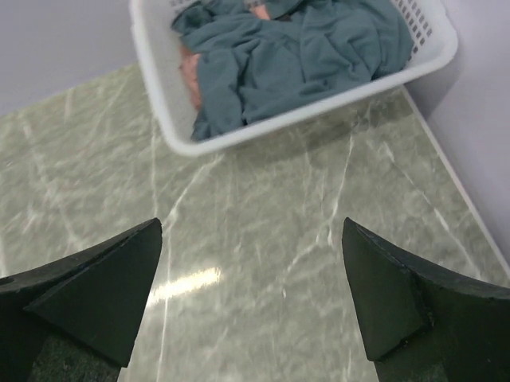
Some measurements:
<question>To push the white basket seen at [434, 36] off the farther of the photo's left and right edges, which side of it do I poke, left or right? Return JSON.</question>
<answer>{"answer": "right"}</answer>
<question>If you stood behind the camera looking the way it points, which hand would be on the side of the white basket seen at [434, 36]: right or left? Return JSON.</question>
<answer>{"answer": "right"}</answer>
